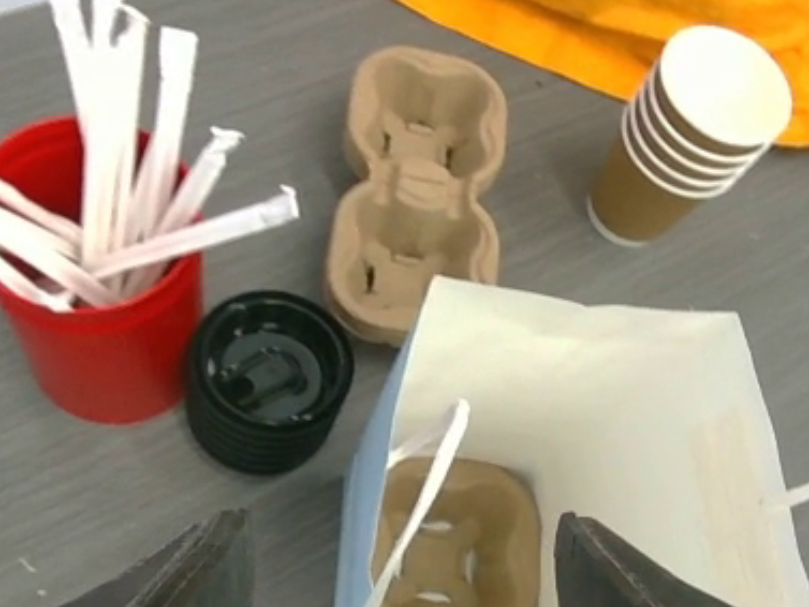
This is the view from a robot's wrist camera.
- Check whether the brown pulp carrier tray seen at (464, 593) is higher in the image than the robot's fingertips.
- No
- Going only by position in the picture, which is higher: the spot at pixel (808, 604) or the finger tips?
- The finger tips
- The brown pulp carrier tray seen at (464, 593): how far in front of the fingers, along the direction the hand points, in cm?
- 16.7 cm
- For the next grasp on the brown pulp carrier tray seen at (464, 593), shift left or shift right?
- Right
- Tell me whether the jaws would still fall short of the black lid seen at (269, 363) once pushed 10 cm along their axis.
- Yes
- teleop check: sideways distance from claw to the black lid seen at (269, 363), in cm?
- Left by 8.0 cm
